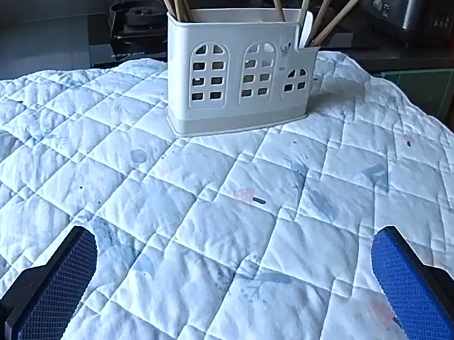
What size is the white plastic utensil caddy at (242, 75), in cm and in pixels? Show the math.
True size ≈ 15.7 cm
Edges: (242, 9), (242, 130)
Size in pixels = 130 - 9 = 121 px
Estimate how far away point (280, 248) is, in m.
0.305
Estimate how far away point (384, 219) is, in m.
0.345
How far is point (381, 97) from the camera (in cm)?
59.5
